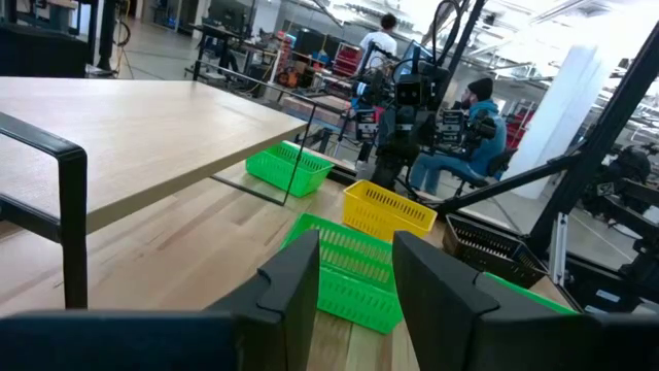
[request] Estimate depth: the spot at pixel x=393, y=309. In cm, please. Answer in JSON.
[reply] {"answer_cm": 33.9}
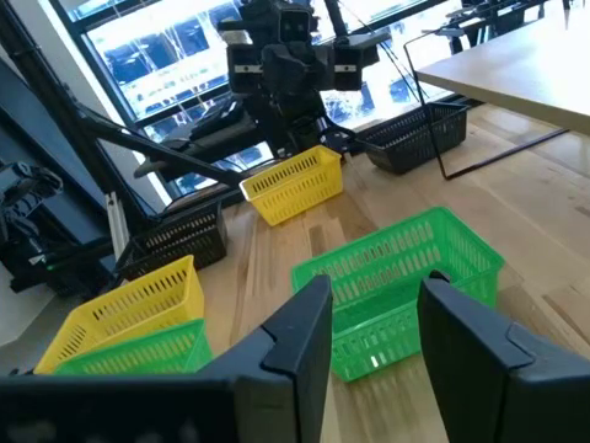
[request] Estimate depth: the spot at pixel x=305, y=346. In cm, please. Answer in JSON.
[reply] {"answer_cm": 6.6}
